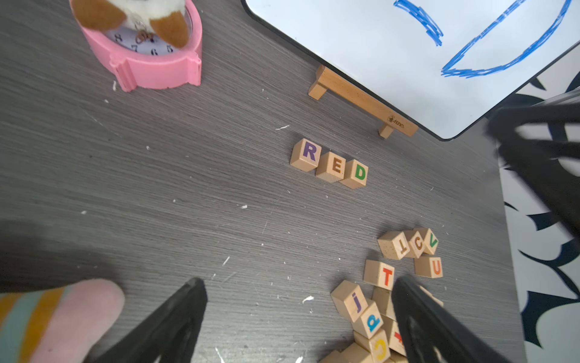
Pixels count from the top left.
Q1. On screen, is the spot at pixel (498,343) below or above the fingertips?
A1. In the camera image, the spot at pixel (498,343) is below the fingertips.

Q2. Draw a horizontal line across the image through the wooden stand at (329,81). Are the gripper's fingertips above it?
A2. No.

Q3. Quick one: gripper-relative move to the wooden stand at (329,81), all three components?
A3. Approximately 1.9 in right, 2.8 in up and 9.5 in forward.

